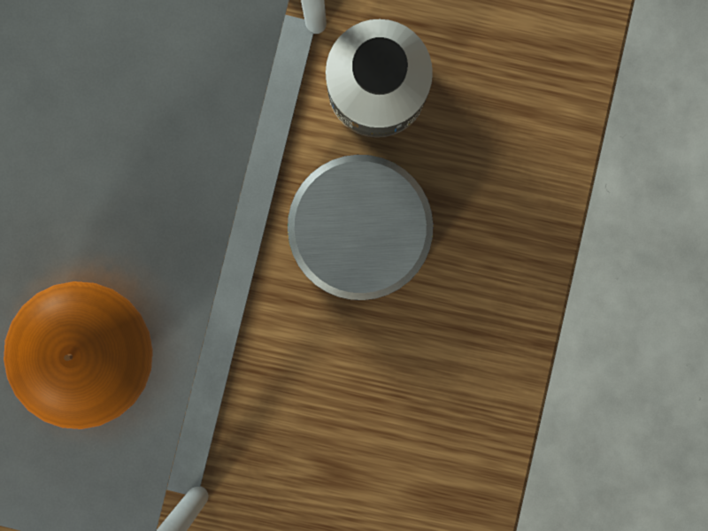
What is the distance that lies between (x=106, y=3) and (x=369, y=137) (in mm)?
349

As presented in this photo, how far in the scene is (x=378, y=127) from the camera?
4.146 feet

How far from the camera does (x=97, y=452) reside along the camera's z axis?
1.019m

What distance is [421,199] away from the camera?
1311mm

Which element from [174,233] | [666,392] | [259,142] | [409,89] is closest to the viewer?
[174,233]

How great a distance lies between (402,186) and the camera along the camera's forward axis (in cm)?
131.0

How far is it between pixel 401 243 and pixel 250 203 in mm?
97

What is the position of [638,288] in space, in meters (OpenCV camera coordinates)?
(0.274, 0.022, 2.171)

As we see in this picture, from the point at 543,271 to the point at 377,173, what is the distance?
0.120 metres

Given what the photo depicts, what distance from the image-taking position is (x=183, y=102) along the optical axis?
102.1 centimetres

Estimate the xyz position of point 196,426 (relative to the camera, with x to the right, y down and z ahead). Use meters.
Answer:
(-0.093, 0.096, 1.339)

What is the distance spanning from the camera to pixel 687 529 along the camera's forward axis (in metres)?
2.168

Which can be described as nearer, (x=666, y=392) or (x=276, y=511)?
(x=276, y=511)

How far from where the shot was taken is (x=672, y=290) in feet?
7.122

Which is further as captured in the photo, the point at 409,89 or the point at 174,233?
the point at 409,89

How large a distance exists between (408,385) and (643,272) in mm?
865

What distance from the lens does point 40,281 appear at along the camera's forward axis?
1.020m

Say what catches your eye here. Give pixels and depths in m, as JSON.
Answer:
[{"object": "can", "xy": [360, 227], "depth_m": 1.310}]
